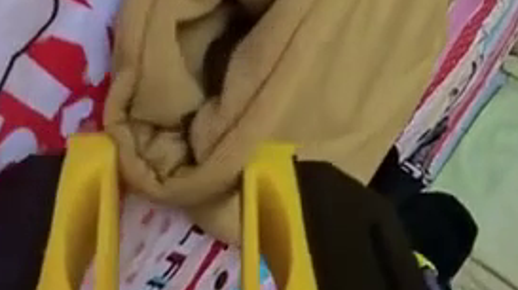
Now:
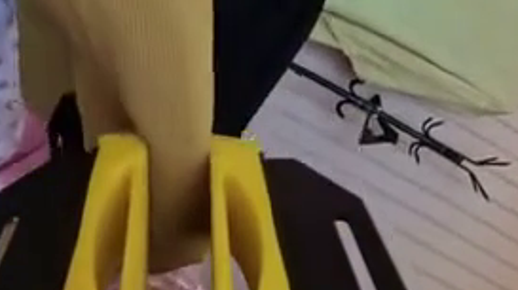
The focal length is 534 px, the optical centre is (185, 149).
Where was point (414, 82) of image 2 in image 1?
out of view
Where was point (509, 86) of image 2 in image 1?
out of view
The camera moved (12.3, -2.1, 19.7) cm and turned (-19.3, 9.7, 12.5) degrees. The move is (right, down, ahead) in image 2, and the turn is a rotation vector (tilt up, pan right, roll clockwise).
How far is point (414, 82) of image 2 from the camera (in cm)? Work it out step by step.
In image 1: out of view, so can't triangulate
Depth by eye ≈ 222.0 cm
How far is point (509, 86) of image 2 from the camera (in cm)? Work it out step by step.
In image 1: out of view, so can't triangulate
Depth by eye ≈ 210.2 cm
